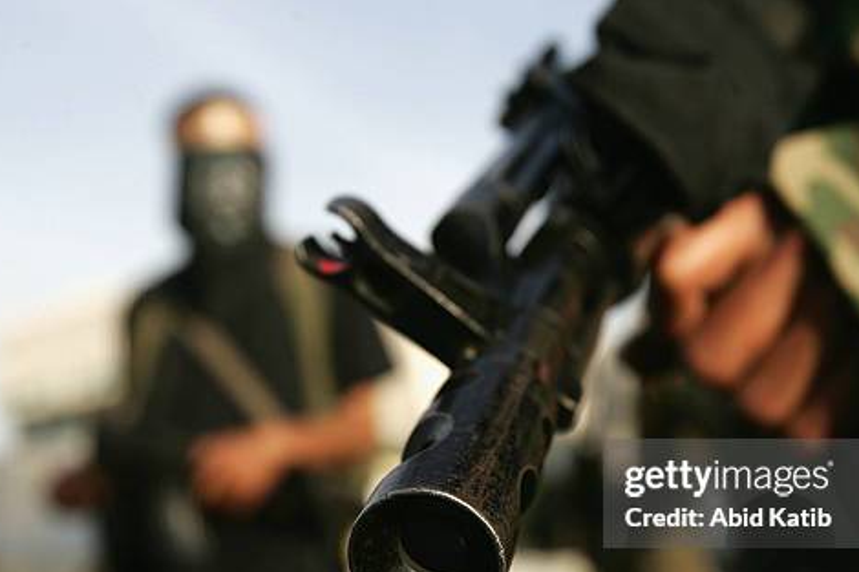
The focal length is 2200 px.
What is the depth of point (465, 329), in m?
1.090
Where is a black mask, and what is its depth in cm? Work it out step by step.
Pixel: (222, 201)
Edge pixels: (218, 152), (225, 256)
Size in pixels = √((225 − 218)² + (256 − 152)²) = 104 px
Actual size ≈ 15.0 cm
Depth = focal length × actual size ÷ size in pixels = 2200 × 15.0 ÷ 104 = 317.3 cm
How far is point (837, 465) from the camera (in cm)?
137.5
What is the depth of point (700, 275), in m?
1.385
